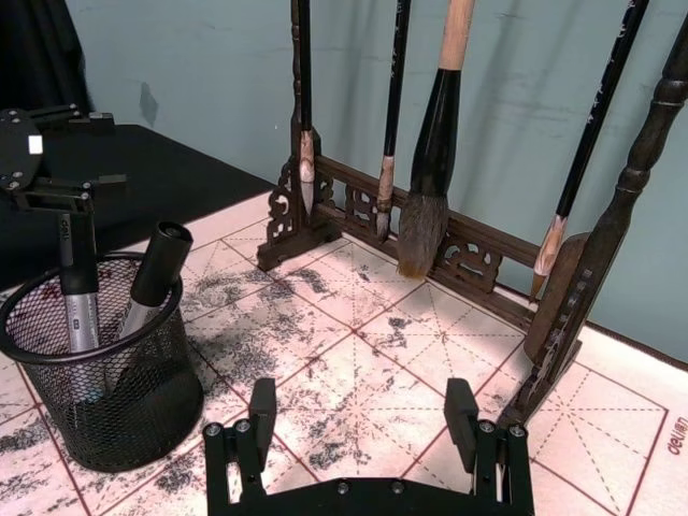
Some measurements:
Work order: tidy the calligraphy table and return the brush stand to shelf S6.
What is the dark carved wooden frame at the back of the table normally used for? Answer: Hanging brushes
How far is the spot at <154, 220> from me, looking through this camera? Answer: Somewhere near 48.6 centimetres.
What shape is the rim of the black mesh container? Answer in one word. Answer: Round
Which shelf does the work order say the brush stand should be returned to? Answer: Shelf S6
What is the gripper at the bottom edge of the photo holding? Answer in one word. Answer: Nothing
